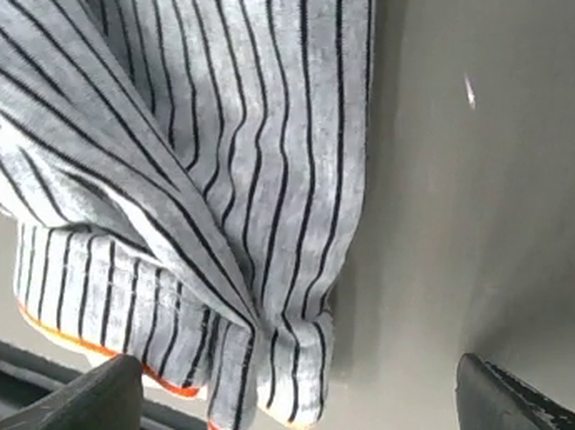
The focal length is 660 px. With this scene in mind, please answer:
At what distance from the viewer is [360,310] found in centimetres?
15.6

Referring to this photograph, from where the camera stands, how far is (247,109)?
133 millimetres

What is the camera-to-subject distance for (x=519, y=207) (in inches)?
4.84

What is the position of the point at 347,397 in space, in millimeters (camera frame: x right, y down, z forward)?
(16, 50, 173)

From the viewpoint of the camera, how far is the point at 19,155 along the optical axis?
14.1cm

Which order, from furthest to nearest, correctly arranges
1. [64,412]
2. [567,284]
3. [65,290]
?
[65,290] → [567,284] → [64,412]

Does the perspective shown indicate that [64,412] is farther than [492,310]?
No

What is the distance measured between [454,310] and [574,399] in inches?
1.27

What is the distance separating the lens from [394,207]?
5.39 inches

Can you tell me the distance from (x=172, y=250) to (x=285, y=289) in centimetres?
2.6

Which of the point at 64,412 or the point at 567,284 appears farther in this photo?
the point at 567,284

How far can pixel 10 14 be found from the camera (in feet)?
0.412

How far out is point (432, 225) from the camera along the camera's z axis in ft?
0.442

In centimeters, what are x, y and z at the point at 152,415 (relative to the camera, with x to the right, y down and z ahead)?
(-5.3, 7.9, 25.3)

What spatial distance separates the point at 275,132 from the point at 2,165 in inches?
2.38

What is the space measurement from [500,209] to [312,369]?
5.6cm

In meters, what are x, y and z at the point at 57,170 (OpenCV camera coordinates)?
(-0.047, -0.009, 0.136)

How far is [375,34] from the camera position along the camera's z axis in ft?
0.400

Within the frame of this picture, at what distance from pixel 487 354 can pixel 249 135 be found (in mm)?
71

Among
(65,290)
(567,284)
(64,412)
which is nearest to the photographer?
(64,412)

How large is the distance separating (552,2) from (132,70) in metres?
0.086

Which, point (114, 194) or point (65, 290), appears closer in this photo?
point (114, 194)

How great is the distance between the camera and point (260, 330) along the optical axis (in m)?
0.142
